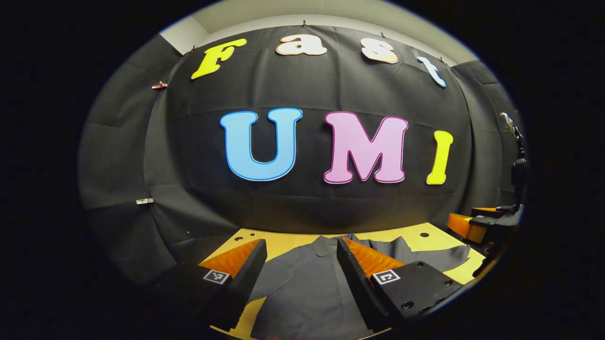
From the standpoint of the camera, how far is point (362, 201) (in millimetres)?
592

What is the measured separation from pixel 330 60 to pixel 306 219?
0.807m

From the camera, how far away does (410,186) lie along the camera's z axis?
0.553 meters

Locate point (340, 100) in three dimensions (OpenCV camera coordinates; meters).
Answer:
(0.142, -0.313, 0.494)

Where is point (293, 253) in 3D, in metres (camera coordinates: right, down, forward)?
(-0.037, 0.354, 0.518)

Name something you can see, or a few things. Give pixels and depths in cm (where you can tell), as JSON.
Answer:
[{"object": "dark grey short-sleeved shirt", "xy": [307, 283], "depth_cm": 35.4}, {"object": "yellow table", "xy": [283, 239], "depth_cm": 63.2}, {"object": "stand", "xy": [517, 161]}]

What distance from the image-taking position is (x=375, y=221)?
62.1cm

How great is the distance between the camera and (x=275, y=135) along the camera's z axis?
1.789 feet

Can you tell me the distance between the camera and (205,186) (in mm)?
614

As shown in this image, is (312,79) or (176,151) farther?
(176,151)

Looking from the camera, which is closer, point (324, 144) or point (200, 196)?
point (324, 144)

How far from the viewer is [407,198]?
57.2cm

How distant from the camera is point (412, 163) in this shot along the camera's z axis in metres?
0.520

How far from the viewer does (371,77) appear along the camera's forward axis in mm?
460

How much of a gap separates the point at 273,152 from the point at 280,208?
0.897 feet

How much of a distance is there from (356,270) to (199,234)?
830 millimetres

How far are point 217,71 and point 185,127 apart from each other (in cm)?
35.1
